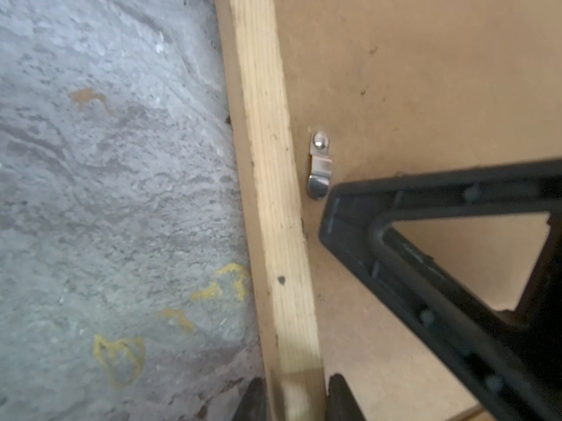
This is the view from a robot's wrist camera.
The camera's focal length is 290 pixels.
Taking depth into account, what's the distance between point x=166, y=119 and the metal clip at x=320, y=169? Tell me briefly.

Around 2.1 inches, point to point.

What's the camera depth reading for the metal clip at x=320, y=169? Tell me briefly.

The metal clip at x=320, y=169 sits about 4.1 inches away.

How far does the camera sit from point x=355, y=306? Tell me briefly.

Roughly 4.3 inches from the viewpoint.

What is the Euclidean distance between point x=99, y=221 and point x=326, y=230? Tell me briefly.

Looks like 2.7 inches.

Less than 2.1 inches between the lens and point x=266, y=272? Answer yes or no.

No.

I want to know how far point x=176, y=117 is from point x=355, y=306. Tell me briefly.

They're about 3.5 inches apart.

Given point x=99, y=221 and point x=467, y=144, return the one farther from the camera. Tell me briefly.

It's point x=467, y=144.

